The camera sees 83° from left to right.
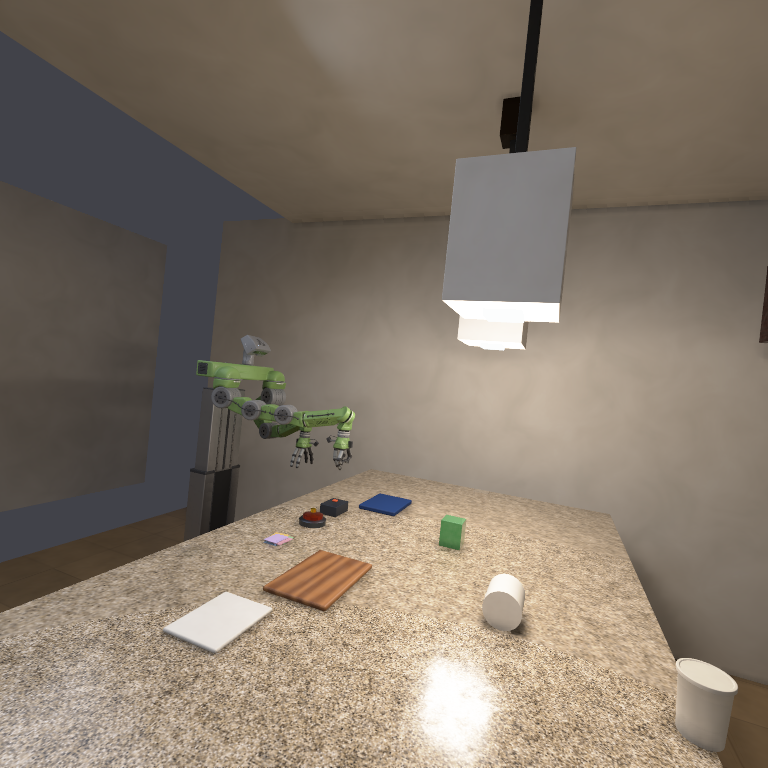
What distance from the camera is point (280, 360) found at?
156.55 inches

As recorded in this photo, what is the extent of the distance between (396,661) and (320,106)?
7.879 ft

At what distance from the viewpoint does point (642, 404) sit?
9.464 ft

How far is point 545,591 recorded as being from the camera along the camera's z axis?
4.899ft

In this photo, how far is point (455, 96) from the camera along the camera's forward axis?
2.009 metres

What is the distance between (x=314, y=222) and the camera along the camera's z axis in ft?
12.731

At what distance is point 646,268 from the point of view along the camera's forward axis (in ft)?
9.507

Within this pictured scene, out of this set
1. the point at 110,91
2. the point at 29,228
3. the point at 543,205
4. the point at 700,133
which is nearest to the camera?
the point at 543,205

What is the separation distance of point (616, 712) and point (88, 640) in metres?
1.206

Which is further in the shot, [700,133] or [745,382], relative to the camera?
[745,382]

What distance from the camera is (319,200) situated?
3.386 m

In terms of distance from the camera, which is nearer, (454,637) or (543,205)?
(543,205)

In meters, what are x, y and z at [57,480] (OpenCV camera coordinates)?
(-3.393, 1.003, 4.478)

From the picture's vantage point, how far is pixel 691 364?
278.8 cm

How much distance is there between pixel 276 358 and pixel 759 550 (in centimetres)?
377.5

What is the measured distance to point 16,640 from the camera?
97.9 cm

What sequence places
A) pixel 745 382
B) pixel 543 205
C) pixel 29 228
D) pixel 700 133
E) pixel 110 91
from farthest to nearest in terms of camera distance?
pixel 29 228 → pixel 745 382 → pixel 110 91 → pixel 700 133 → pixel 543 205

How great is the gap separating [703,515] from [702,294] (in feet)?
4.640

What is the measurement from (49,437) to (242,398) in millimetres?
3498

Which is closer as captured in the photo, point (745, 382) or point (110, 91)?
point (110, 91)

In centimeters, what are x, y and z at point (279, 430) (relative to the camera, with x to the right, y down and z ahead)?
(-60.5, 26.9, 249.6)

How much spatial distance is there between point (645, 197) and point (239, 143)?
2600 mm

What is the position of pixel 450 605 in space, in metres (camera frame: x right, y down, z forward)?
(0.206, 0.685, 1.332)
